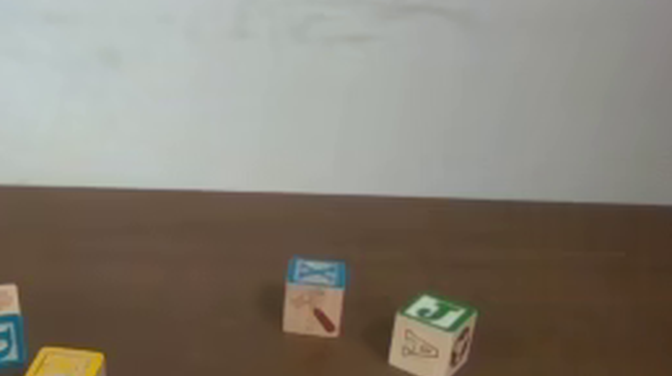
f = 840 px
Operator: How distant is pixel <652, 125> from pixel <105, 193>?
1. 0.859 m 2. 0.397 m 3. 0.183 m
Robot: 2
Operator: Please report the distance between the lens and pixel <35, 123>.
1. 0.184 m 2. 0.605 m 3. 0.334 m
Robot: 2
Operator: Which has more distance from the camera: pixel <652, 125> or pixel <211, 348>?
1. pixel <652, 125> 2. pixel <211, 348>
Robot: 1
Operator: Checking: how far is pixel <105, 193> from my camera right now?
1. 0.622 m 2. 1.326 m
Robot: 1
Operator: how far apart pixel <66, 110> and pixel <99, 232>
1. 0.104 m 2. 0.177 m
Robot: 1
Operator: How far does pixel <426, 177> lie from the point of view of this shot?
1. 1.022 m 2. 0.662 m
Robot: 2
